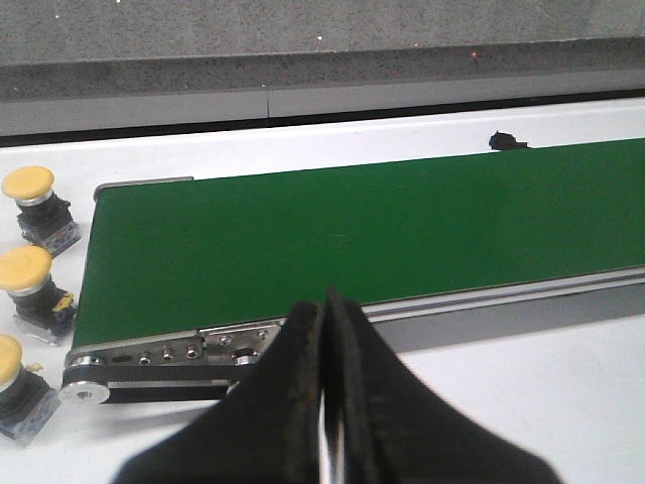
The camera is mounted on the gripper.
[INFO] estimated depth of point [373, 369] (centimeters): 8.4
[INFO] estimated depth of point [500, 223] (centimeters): 40.0
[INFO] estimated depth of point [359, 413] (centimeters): 7.2
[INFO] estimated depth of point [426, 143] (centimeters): 59.3
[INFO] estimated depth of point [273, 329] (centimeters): 33.0
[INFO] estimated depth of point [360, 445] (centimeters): 6.8
